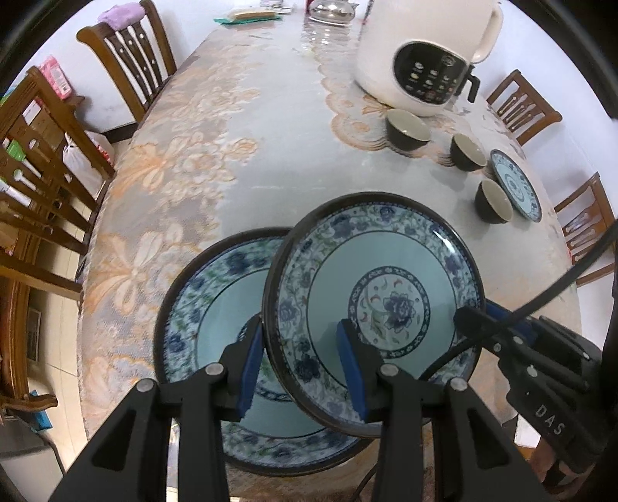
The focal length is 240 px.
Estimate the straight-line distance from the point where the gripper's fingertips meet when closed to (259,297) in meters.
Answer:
0.042

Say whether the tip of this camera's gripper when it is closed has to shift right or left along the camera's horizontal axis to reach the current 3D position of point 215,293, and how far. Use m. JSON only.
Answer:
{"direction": "left", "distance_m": 0.058}

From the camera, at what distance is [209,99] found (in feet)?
0.806

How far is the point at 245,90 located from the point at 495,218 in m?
0.357

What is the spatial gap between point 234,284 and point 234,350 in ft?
0.254

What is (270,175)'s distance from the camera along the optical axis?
207 mm

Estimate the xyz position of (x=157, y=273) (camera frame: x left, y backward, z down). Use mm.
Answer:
(114, -167, 7)

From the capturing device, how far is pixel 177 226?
0.181 m

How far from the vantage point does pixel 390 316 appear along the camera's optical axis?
0.130 metres

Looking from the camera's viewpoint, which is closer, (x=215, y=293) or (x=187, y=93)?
(x=215, y=293)

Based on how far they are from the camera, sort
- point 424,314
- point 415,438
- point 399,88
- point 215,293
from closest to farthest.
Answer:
point 415,438 < point 424,314 < point 215,293 < point 399,88

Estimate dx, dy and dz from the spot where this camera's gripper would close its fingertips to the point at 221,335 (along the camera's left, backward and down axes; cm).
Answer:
(5.2, -1.6, 1.3)

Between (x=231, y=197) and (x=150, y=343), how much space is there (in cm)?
13.9

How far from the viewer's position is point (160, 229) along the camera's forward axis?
0.588ft

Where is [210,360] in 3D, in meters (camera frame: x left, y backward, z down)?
(0.058, -0.140, 0.064)

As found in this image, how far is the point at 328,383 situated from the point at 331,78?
40.1cm

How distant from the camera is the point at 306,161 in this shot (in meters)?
0.218

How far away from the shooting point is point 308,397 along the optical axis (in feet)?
0.349

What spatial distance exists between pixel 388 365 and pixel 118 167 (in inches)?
12.20

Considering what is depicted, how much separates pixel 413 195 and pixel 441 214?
0.124ft

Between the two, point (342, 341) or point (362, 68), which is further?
point (362, 68)

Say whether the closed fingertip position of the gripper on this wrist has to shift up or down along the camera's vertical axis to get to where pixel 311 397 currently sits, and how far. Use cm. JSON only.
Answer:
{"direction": "down", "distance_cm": 3.4}

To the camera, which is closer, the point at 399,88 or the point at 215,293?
the point at 215,293

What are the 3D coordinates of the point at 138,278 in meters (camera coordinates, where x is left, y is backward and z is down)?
(0.133, -0.163, 0.012)

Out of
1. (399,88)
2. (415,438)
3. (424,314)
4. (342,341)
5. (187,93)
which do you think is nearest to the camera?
(415,438)

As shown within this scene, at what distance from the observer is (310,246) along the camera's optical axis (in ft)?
0.434

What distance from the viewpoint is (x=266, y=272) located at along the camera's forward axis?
0.552 ft
